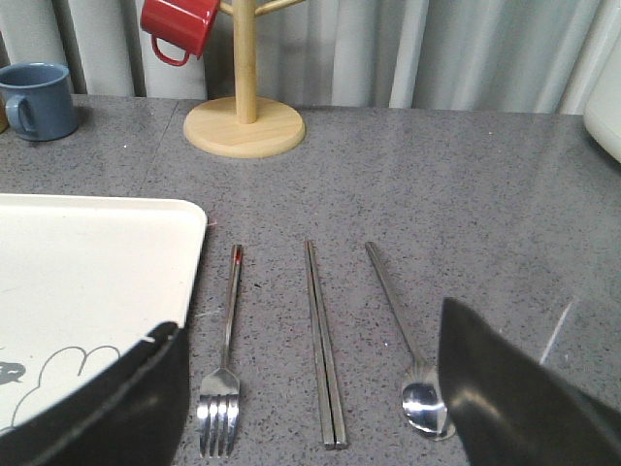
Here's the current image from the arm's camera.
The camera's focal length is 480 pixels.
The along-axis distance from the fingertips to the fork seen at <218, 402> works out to five inches.
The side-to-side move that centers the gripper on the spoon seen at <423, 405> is three inches right.
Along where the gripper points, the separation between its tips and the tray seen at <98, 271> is ten inches.
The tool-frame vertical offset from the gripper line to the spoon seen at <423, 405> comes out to six inches down.
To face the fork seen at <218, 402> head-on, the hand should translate two inches left and five inches down.
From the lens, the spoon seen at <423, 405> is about twelve inches away.
